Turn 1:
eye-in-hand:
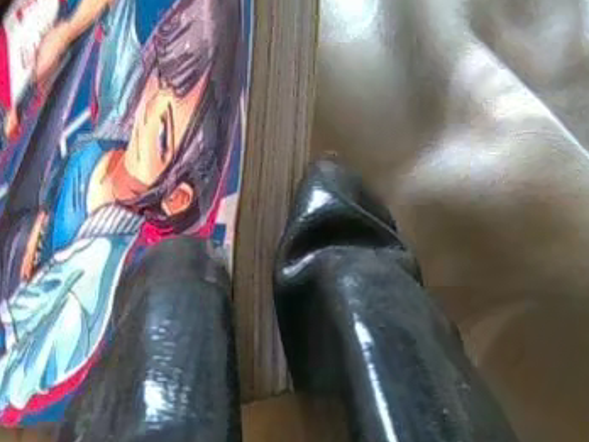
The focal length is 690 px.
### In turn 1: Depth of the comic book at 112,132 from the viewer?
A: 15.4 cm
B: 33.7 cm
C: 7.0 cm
A

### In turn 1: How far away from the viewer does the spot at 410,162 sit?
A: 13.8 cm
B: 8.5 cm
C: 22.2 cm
A

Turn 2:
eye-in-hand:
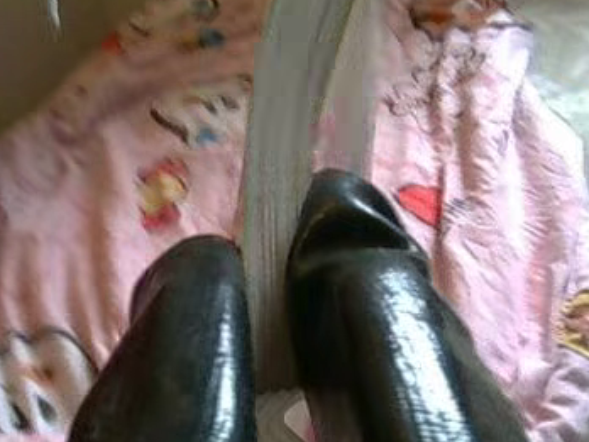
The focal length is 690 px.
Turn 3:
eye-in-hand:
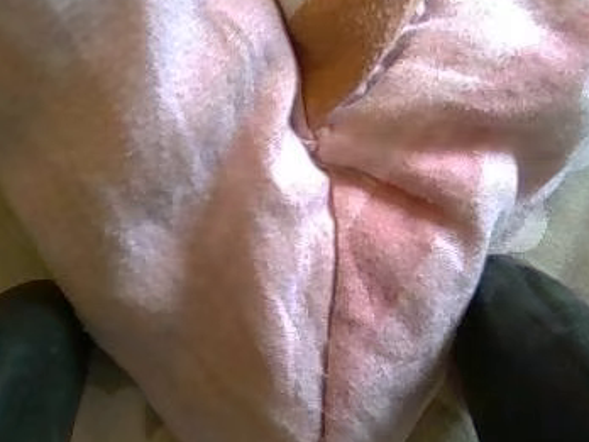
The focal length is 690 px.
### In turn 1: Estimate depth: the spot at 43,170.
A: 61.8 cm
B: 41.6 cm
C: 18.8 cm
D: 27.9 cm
C

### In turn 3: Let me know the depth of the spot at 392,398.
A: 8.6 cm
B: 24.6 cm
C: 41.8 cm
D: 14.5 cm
A

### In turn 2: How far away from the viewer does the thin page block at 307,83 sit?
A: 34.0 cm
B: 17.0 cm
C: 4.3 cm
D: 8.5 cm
D

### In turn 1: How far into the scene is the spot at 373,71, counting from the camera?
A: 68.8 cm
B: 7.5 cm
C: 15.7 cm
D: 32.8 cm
C

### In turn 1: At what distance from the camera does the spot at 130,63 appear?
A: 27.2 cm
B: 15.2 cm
B

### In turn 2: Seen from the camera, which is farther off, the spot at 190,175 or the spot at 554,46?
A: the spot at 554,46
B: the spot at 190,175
A

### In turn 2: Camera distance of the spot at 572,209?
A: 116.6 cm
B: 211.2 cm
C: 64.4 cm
C

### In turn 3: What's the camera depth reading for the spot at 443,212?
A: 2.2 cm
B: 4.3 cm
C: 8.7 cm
C

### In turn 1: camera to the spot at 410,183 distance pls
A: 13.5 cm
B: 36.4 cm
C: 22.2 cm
A

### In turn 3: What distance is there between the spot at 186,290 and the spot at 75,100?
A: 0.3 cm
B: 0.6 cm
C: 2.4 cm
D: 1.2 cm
C

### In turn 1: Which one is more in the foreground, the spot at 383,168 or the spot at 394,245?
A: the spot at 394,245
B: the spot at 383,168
A

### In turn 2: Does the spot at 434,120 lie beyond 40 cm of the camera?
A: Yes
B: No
A

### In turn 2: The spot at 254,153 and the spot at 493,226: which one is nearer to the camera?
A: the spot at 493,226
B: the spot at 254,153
B

